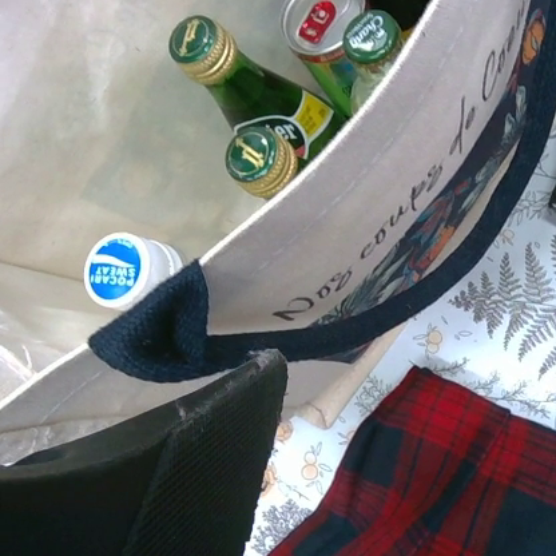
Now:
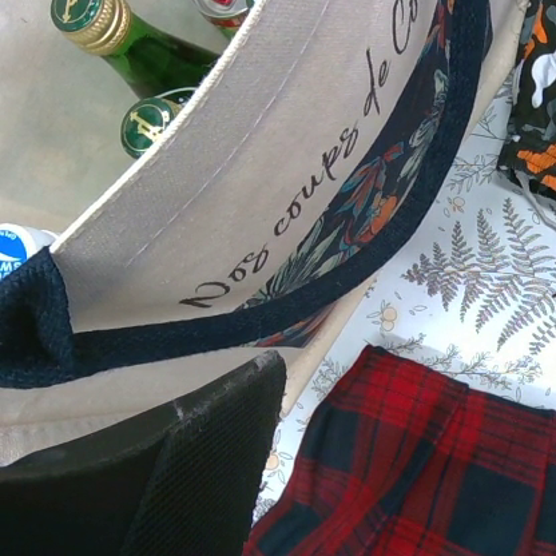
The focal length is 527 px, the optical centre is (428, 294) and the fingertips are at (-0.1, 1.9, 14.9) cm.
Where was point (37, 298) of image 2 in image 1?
[183, 303]
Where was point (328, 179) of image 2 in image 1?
[411, 210]
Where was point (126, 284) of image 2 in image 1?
[241, 295]
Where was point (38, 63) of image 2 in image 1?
[143, 87]
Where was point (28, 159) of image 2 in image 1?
[123, 172]
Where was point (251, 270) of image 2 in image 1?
[334, 289]
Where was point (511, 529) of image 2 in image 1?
[547, 555]
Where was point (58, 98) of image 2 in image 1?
[155, 118]
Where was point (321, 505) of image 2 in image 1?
[358, 518]
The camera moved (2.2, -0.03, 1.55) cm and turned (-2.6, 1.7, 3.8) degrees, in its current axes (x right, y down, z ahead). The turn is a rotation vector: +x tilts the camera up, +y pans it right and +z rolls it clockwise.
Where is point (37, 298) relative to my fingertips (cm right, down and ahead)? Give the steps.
Same point in image 1: (183, 303)
Lens distortion: small
With the camera's turn undone = (183, 303) rotated by (2.6, -1.7, -3.8) degrees = (164, 296)
Parallax in x = 164 − 37 = 127 px
Pixels from centre = 164 − 428 = -264 px
Depth = (focal length × move right − pixels from centre × move ahead) ÷ parallax = (527 × 2.2 − (-264) × 1.55) ÷ 127 = (1159.4 − (-409.2)) ÷ 127 = 1568.6 ÷ 127 = 12.4 cm
Right of the camera = (x − centre x) × depth ÷ focal length = (37 − 428) × 12.4 ÷ 527 = -9.2 cm
Down from the camera = (y − centre y) × depth ÷ focal length = (298 − 294) × 12.4 ÷ 527 = 0.1 cm
Offset = (right, down, depth) − fingertips = (-9.2, 0.1, 12.4) − (-0.1, 1.9, 14.9) = (-9.1, -1.8, -2.5) cm
If I closed now, would that point be between the fingertips? no
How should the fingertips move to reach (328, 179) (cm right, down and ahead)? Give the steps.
Same point in image 1: (411, 210)
Lens distortion: small
With the camera's turn undone = (411, 210) rotated by (2.6, -1.7, -3.8) degrees = (389, 187)
Parallax in x = 389 − 328 = 61 px
Pixels from centre = 389 − 428 = -39 px
Depth = (focal length × move right − pixels from centre × move ahead) ÷ parallax = (527 × 2.2 − (-39) × 1.55) ÷ 61 = (1159.4 − (-60.45)) ÷ 61 = 1219.85 ÷ 61 = 20.0 cm
Right of the camera = (x − centre x) × depth ÷ focal length = (328 − 428) × 20.0 ÷ 527 = -3.8 cm
Down from the camera = (y − centre y) × depth ÷ focal length = (179 − 294) × 20.0 ÷ 527 = -4.4 cm
Offset = (right, down, depth) − fingertips = (-3.8, -4.4, 20.0) − (-0.1, 1.9, 14.9) = (-3.7, -6.3, 5.1) cm
If I closed now, would that point be between the fingertips? no
